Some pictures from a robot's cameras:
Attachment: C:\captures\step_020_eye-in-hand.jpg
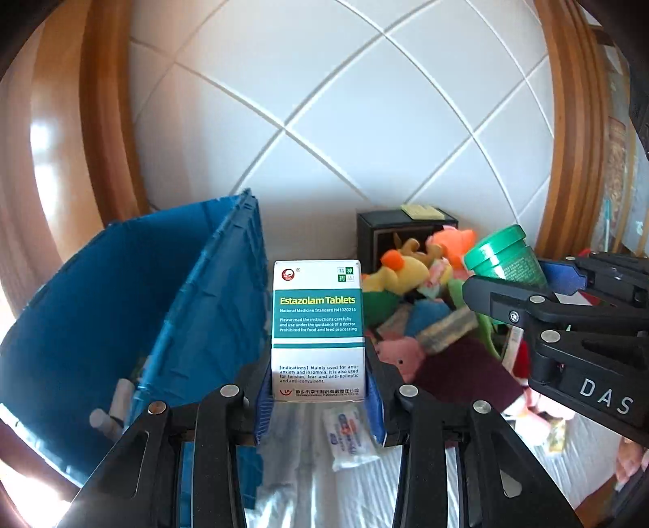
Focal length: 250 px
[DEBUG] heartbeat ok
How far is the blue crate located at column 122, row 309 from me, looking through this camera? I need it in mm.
477 millimeters
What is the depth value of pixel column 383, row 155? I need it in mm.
651 millimeters
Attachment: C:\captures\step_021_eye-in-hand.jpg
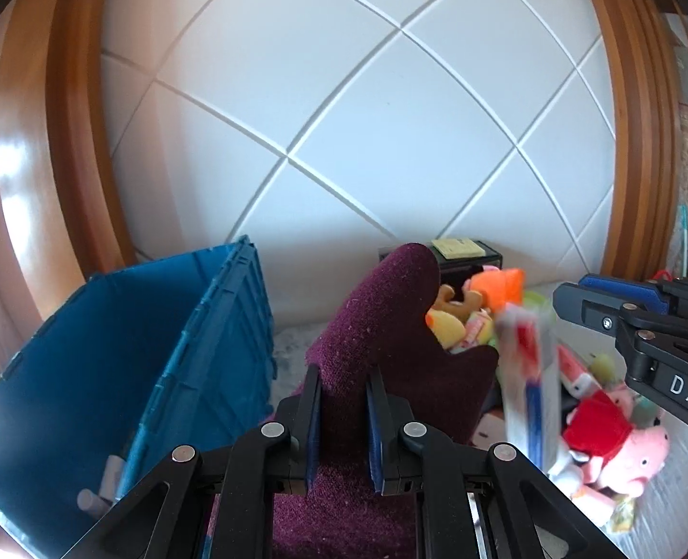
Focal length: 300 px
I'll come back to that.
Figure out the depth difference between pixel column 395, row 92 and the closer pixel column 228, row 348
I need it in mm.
270 millimeters
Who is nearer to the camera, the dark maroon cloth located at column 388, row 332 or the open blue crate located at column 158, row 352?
The dark maroon cloth
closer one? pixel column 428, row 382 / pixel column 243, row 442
Pixel column 243, row 442
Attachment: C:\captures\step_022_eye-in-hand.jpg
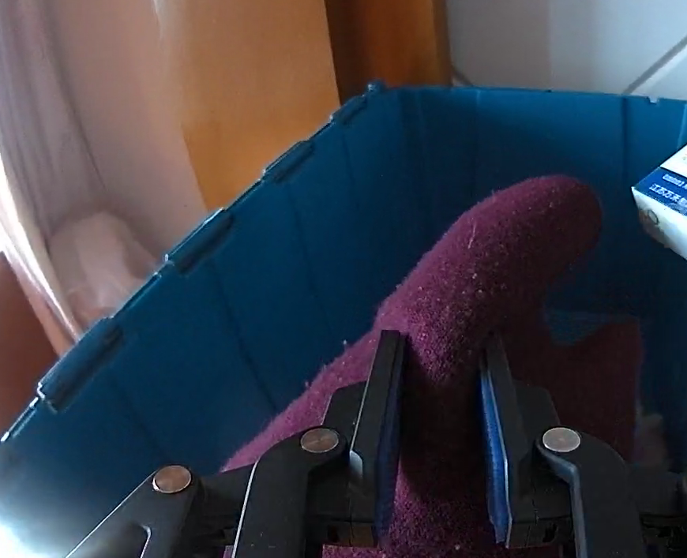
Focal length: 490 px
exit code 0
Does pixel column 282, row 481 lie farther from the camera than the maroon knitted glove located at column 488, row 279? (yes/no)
No
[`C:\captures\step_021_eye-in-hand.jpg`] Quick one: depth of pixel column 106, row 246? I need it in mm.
543 millimeters
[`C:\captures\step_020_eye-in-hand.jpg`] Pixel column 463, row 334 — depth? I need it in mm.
327 millimeters
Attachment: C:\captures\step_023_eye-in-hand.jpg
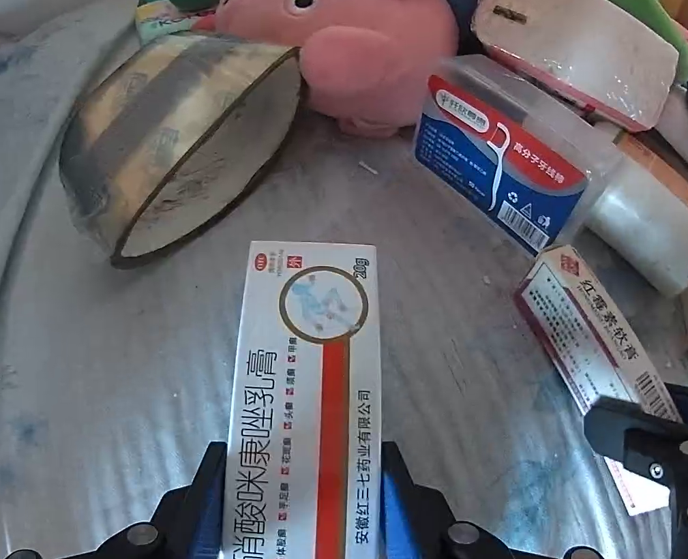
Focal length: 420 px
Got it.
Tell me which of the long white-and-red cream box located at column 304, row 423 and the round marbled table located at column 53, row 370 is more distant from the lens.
The round marbled table
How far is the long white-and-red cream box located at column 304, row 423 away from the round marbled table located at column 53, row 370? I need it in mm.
147 millimeters
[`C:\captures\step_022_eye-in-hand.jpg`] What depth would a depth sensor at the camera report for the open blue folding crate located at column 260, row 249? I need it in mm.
362 millimeters
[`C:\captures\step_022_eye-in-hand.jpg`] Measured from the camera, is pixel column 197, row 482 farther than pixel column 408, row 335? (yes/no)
No
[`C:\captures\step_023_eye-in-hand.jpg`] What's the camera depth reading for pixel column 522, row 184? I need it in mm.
189 millimeters
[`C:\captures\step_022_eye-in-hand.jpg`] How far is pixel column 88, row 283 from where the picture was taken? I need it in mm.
1037 millimeters
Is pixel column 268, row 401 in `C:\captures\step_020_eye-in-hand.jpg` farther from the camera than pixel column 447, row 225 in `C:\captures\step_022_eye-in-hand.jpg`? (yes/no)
No
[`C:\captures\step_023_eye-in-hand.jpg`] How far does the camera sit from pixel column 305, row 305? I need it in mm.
122 millimeters
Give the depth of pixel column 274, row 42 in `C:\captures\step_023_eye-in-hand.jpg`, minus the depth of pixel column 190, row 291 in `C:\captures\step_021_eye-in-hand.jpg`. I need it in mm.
-354 millimeters
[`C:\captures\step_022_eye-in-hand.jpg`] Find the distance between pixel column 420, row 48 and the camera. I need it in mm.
547 millimeters
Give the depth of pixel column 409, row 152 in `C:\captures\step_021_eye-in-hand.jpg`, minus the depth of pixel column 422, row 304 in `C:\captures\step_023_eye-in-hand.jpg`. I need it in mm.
447 millimeters
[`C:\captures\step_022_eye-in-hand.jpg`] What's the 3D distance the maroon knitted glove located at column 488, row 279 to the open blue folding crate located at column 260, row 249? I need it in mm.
266 millimeters
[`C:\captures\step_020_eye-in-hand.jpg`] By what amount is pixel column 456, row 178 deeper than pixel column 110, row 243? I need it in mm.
239 millimeters
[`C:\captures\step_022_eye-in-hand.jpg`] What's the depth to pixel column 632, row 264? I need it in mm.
528 millimeters
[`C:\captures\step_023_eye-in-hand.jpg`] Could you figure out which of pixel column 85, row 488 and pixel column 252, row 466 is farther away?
Pixel column 85, row 488
